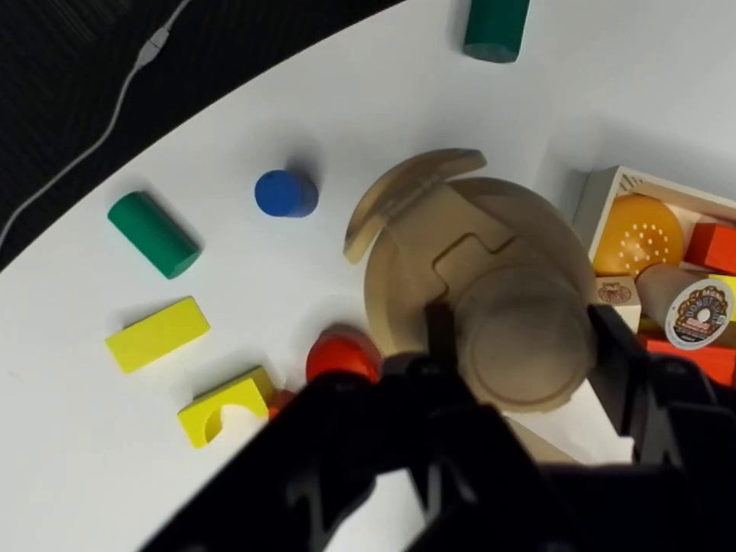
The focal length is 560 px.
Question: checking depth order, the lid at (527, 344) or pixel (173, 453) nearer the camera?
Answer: The lid at (527, 344) is in front.

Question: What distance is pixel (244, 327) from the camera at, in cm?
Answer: It's roughly 42.8 centimeters from the lens.

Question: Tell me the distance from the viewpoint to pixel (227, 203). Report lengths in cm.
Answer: Pixel (227, 203) sits about 41.9 centimeters away.

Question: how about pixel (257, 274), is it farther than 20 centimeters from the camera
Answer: yep

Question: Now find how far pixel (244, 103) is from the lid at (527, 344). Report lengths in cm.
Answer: Somewhere around 32.7 centimeters.

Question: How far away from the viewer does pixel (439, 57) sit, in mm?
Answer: I'd say 396 millimeters.

